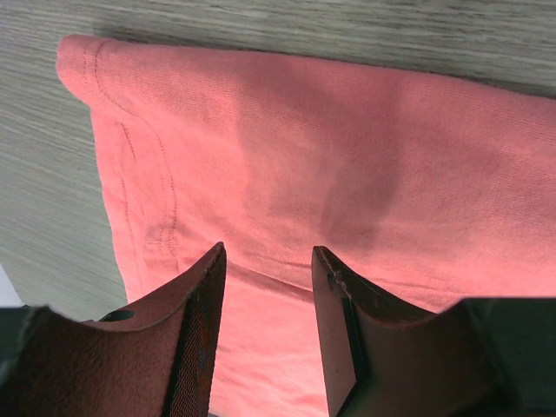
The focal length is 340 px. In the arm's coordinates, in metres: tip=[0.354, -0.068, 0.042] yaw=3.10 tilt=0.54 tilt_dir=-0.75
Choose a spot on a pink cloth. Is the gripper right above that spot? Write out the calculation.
Pink cloth: pixel (274, 155)
Spot straight below the gripper: (293, 222)
Gap right in the image ≈ -0.008 m
Gap up in the image ≈ 0.036 m
Image right, in the arm's axes = (cos(yaw), sin(yaw)) = (cos(3.10), sin(3.10)) = (-0.999, 0.042)
Image up, in the arm's axes = (-sin(yaw), cos(yaw)) = (-0.042, -0.999)
Move = gap right × image right + gap up × image up = -0.008 × (-0.999, 0.042) + 0.036 × (-0.042, -0.999) = (0.006, -0.036) m
New position = tip + move = (0.354, -0.068) + (0.006, -0.036) = (0.360, -0.104) m
Distance to move = √(0.006² + (-0.036)²) = 0.036 m
Lined up (within 0.02 m)? 0.036 ≥ 0.02, so no
